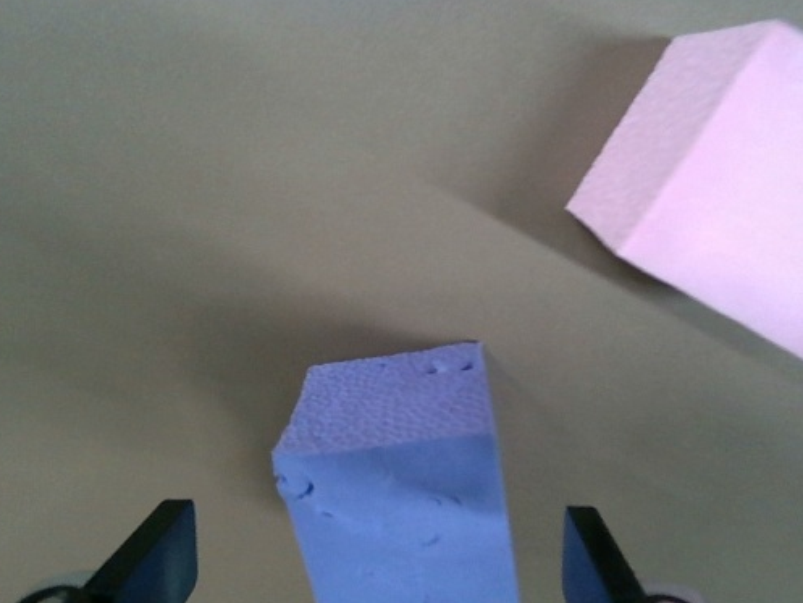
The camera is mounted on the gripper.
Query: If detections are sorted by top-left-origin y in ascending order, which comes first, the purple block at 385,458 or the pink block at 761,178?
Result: the pink block
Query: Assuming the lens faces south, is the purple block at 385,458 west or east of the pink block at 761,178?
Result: east
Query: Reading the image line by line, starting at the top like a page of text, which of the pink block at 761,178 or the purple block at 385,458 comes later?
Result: the purple block
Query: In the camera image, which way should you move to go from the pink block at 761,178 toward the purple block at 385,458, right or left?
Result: left
